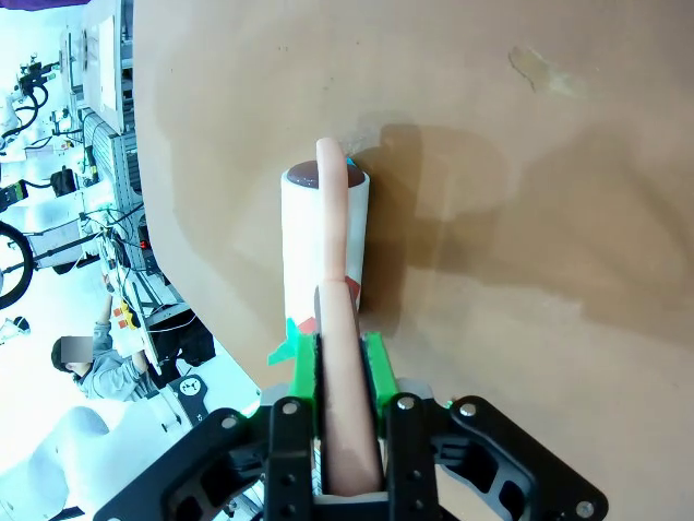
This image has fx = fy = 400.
viewer distance to the spot at pixel x=23, y=425 ... 2467 mm
foreground pick, the spot at pixel x=123, y=122 vs the spot at pixel x=143, y=500 ... The spot at pixel x=143, y=500
estimated 3D distance, the spot at pixel x=246, y=427 to the spot at pixel x=525, y=270 ... 129 mm
farther-by the spot at pixel x=107, y=85 vs the spot at pixel x=246, y=427 ... 1134 mm
lens-to-spot at pixel x=386, y=454 distance ... 93 mm
the spot at pixel x=525, y=270 distance from viewpoint ... 163 mm
